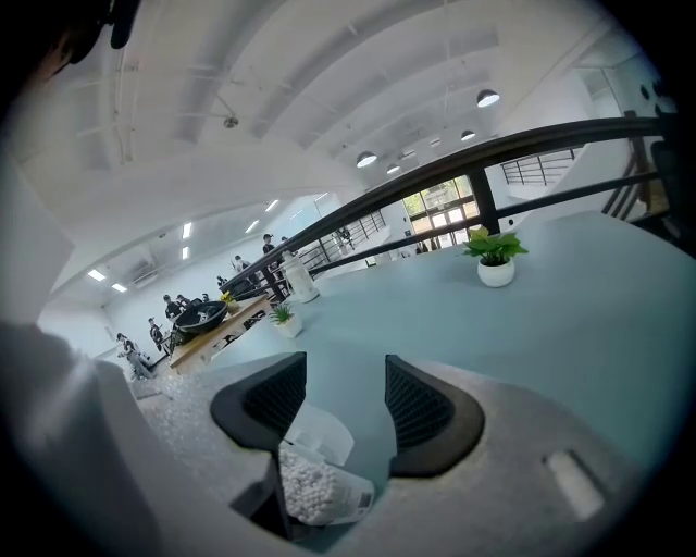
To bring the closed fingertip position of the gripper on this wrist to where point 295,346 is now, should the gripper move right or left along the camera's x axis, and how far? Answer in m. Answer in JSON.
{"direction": "left", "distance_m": 0.104}

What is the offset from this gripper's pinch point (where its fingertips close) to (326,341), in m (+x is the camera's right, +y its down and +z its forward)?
(-0.029, 0.077, 0.211)

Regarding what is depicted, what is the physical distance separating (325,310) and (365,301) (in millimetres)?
125

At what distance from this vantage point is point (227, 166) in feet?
7.951

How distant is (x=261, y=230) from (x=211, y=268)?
2181mm

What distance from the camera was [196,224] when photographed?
388.0 cm

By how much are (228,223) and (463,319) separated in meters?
6.236

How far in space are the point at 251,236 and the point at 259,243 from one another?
0.353 metres

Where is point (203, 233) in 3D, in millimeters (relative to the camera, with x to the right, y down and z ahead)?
(-4358, -1328, 4111)

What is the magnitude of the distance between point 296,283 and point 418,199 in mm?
6776

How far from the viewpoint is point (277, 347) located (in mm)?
374

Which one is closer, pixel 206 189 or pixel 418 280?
pixel 418 280

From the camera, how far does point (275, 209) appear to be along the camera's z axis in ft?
17.625

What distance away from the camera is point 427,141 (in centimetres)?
426.0

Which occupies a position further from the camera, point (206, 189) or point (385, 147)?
point (385, 147)

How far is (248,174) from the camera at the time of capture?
276.3 centimetres

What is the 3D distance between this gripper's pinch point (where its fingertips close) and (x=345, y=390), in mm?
131

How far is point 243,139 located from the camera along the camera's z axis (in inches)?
101.45

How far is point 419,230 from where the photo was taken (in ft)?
19.630

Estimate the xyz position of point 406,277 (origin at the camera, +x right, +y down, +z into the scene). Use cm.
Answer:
(16.0, 0.4, 41.5)

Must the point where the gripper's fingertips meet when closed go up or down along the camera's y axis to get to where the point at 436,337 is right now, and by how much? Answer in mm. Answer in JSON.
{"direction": "down", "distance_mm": 32}

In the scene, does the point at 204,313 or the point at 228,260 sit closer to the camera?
the point at 204,313

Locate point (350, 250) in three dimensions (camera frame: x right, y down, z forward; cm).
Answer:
(18.7, -82.5, 528.1)

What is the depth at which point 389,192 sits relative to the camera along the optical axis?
0.552 metres

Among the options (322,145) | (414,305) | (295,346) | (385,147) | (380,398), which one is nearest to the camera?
(380,398)

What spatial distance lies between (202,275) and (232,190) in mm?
3583

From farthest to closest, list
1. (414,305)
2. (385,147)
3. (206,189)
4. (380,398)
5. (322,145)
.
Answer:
(385,147)
(322,145)
(206,189)
(414,305)
(380,398)
